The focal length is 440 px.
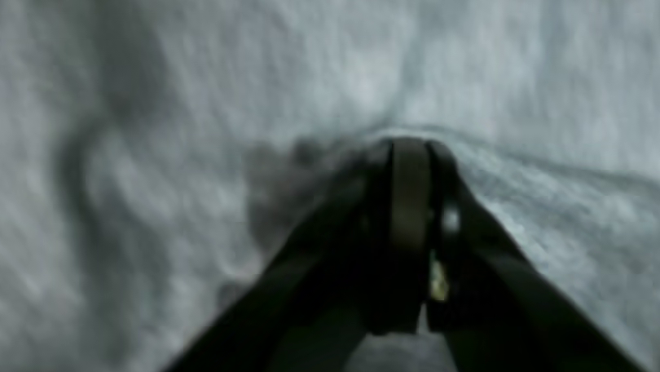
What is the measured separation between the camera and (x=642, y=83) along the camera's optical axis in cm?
12.2

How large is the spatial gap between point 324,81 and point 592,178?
87 mm

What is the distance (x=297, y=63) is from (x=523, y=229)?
0.271 feet

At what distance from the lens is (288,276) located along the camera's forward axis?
0.259 ft

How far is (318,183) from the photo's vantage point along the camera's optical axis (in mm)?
128

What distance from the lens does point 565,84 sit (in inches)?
4.88

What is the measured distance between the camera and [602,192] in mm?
128

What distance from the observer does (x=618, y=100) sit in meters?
0.124

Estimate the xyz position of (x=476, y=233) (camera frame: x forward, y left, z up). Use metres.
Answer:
(0.087, -0.030, -0.010)

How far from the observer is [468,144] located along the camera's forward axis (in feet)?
0.412

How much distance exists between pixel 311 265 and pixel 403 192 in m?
0.029

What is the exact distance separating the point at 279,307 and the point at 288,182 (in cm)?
6.1

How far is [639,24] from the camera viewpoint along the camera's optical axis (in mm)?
119

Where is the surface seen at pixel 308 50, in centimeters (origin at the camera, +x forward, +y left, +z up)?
(12.2, 0.5, 3.6)

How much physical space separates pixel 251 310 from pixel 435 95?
81 mm

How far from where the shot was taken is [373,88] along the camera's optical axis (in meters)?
0.123

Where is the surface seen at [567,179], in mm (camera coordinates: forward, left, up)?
(128, -74, 2)
